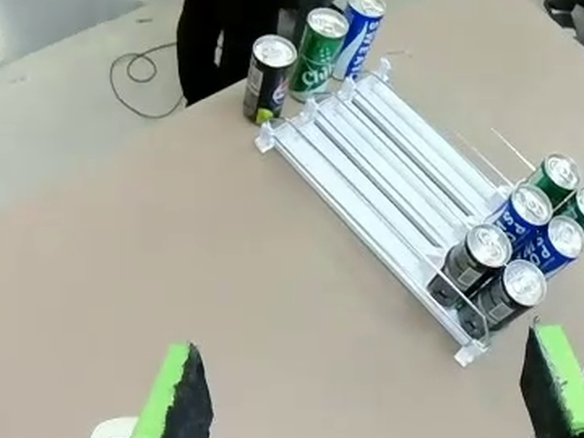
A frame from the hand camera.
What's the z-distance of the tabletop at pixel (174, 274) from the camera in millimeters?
636 mm
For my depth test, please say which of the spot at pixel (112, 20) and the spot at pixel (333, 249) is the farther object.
The spot at pixel (112, 20)
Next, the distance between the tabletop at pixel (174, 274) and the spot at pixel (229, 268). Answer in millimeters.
62 mm
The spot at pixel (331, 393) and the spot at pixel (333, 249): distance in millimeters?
172 mm
